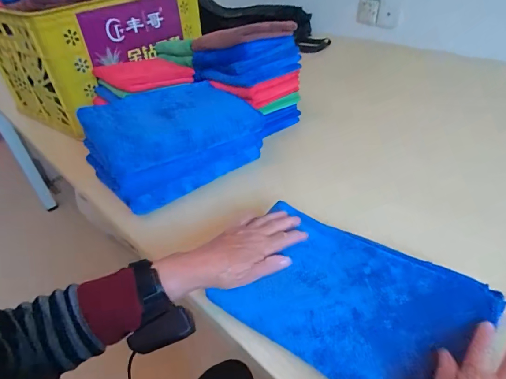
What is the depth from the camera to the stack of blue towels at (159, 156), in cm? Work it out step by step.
Edge pixels: (89, 164), (264, 119)
Physical size across the view: about 36.6 cm
Size in pixels = sqrt((264 - 89)^2 + (164 - 119)^2) = 181 px
Focal length: about 340 px
Distance = focal length * physical size / size in pixels = 340 * 36.6 / 181 = 68.8 cm
